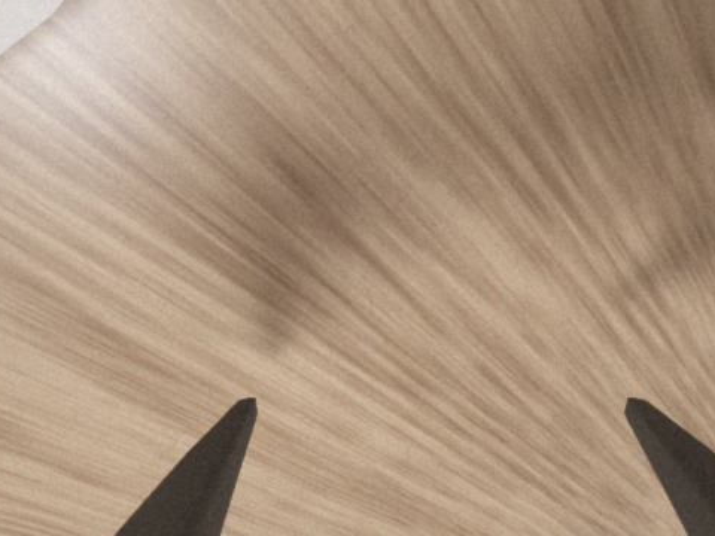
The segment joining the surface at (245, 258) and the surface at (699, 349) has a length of 5.3 inches.
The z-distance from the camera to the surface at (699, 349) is 6.0 inches.
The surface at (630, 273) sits 5.1 inches from the camera.
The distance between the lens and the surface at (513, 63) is 3.7 inches.
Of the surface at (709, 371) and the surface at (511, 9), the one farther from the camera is the surface at (709, 371).
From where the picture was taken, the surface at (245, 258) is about 4.3 inches away.
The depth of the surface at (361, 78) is 3.6 inches.
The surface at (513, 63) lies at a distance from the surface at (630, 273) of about 2.6 inches.
